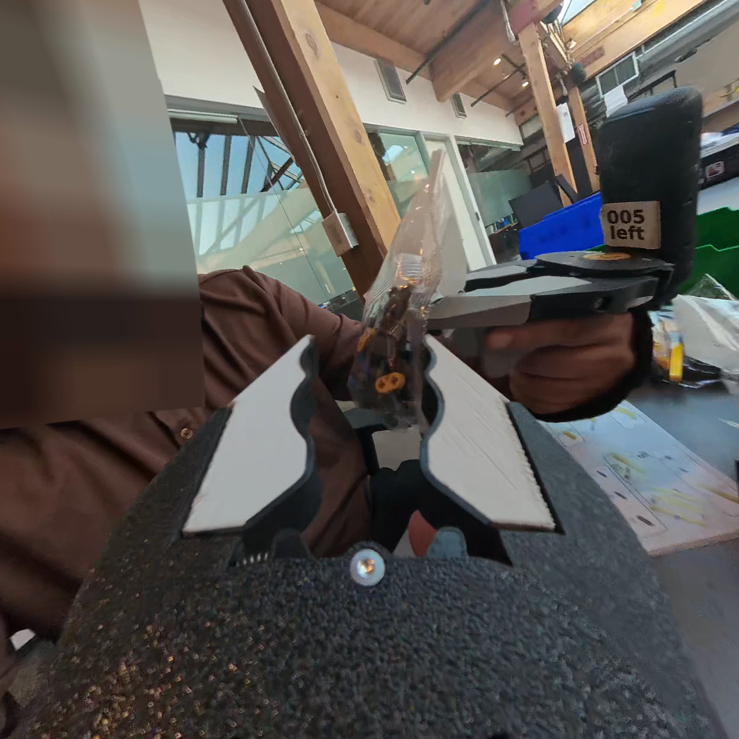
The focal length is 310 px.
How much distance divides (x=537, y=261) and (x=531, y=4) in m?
5.87

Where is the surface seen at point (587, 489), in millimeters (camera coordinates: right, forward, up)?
(49, 69, -27)

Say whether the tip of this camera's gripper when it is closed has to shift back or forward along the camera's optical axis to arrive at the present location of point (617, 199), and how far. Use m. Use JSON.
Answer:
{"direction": "forward", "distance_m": 0.044}

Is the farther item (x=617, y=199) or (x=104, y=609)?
(x=617, y=199)

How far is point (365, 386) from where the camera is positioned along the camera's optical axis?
15.5 centimetres

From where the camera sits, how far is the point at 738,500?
20.9 centimetres

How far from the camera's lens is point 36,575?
0.847 ft

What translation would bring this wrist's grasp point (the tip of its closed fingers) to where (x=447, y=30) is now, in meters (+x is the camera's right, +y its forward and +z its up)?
(1.026, 3.927, 4.450)

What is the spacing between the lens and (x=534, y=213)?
118.66 inches

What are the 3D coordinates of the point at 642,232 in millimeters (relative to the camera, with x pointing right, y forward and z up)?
(171, 194, 86)

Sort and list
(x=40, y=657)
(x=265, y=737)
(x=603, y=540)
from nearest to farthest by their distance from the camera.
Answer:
(x=265, y=737) < (x=603, y=540) < (x=40, y=657)

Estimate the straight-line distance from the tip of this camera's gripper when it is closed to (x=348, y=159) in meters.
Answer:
0.96

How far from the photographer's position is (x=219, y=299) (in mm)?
402

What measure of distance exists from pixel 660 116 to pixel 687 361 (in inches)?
10.78

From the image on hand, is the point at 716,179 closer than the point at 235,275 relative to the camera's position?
No

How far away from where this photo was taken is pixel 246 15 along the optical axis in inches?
33.24

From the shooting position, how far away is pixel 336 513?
431 mm

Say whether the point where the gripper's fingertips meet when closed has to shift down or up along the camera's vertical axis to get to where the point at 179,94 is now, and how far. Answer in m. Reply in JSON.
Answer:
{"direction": "up", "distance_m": 1.733}

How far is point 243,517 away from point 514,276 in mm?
211

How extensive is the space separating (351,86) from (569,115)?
2994 mm

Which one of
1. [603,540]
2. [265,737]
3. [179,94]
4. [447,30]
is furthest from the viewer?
[447,30]

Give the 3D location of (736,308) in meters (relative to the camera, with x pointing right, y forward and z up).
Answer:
(0.241, 0.203, 0.040)

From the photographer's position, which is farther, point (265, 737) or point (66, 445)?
point (66, 445)

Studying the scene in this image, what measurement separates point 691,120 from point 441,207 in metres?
0.14

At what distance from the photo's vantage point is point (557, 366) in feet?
0.65

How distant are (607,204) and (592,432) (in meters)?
0.21

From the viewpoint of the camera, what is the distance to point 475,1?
3.81 metres
